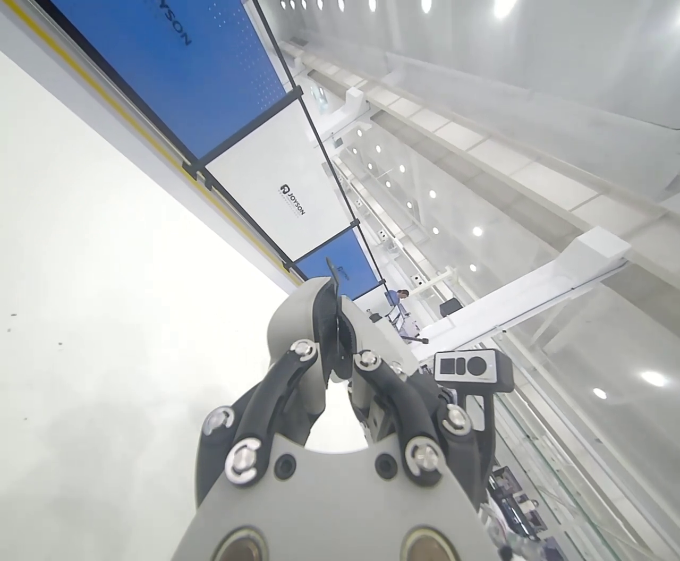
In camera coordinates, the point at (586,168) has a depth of 2.50 m.
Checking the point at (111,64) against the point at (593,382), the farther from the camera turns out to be the point at (593,382).
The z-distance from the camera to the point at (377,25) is 4.16 m.
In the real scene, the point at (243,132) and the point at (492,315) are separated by 3.13 m, point to point.
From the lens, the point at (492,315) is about 2.83 m away.
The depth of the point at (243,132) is 1.82 m.
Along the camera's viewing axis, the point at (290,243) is 2.73 m out.
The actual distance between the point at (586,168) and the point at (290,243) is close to 3.33 m.
